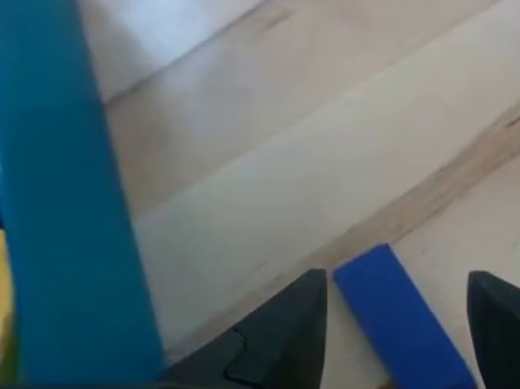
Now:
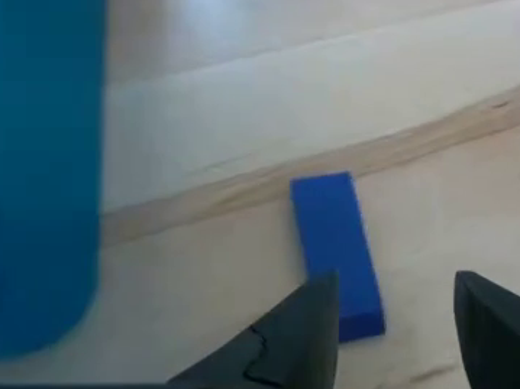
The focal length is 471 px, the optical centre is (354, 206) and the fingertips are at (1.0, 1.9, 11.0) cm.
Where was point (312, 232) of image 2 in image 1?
[370, 317]
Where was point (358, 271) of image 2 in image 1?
[431, 341]
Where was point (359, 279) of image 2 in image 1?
[434, 350]
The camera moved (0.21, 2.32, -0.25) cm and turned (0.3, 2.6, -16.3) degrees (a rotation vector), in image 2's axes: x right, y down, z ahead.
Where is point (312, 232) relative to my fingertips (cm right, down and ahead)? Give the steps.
Match in image 1: (370, 317)
Lens distortion: small
With the camera's turn undone = (370, 317) rotated by (-0.3, -2.6, 16.3) degrees = (317, 317)
Shift in y = 317 - 232 = 85 px
Pixels from centre = 317 - 206 = 111 px
Depth = (focal length * move down - pixels from centre * move ahead) / shift = (471 * 2.32 - 111 * (-0.25)) / 85 = (1092.72 - (-27.75)) / 85 = 1120.47 / 85 = 13.2 cm
Right of the camera = (x - centre x) * depth / focal length = (312 - 354) * 13.2 / 471 = -1.2 cm
Down from the camera = (y - centre y) * depth / focal length = (232 - 206) * 13.2 / 471 = 0.7 cm
Offset = (right, down, depth) - fingertips = (-1.2, 0.7, 13.2) - (1.0, 1.9, 11.0) = (-2.2, -1.2, 2.2) cm
Would the fingertips close on that exact spot? no
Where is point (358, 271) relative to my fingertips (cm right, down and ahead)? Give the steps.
Match in image 1: (431, 341)
Lens distortion: small
With the camera's turn undone = (431, 341) rotated by (-0.3, -2.6, 16.3) degrees = (368, 356)
Shift in y = 356 - 271 = 85 px
Pixels from centre = 356 - 206 = 150 px
Depth = (focal length * move down - pixels from centre * move ahead) / shift = (471 * 2.32 - 150 * (-0.25)) / 85 = (1092.72 - (-37.5)) / 85 = 1130.22 / 85 = 13.3 cm
Right of the camera = (x - centre x) * depth / focal length = (358 - 354) * 13.3 / 471 = 0.1 cm
Down from the camera = (y - centre y) * depth / focal length = (271 - 206) * 13.3 / 471 = 1.8 cm
Offset = (right, down, depth) - fingertips = (0.1, 1.8, 13.3) - (1.0, 1.9, 11.0) = (-0.9, -0.1, 2.3) cm
Would the fingertips close on that exact spot? no
